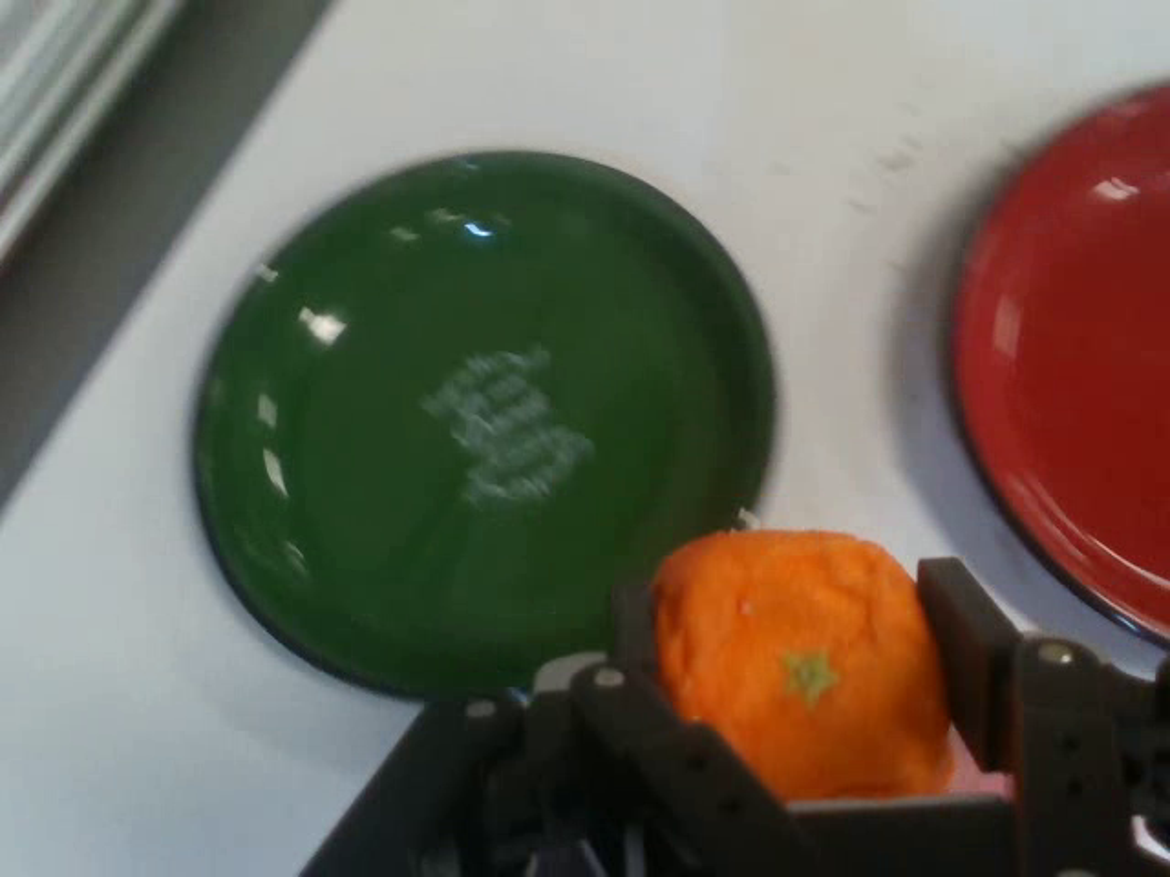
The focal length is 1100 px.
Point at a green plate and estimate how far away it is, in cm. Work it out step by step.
Pixel: (368, 475)
Edge pixels: (261, 622), (687, 213)
Size in the image = sqrt((687 - 261)^2 + (622 - 213)^2) = 591 px
Actual size ≈ 22.6 cm
Distance = focal length * actual size / size in the image = 1100 * 22.6 / 591 = 42.1 cm
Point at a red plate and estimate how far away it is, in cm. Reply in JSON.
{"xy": [1079, 366], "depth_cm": 43.5}
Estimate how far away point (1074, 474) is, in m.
0.42
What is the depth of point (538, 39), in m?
0.49
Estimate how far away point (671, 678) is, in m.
0.16
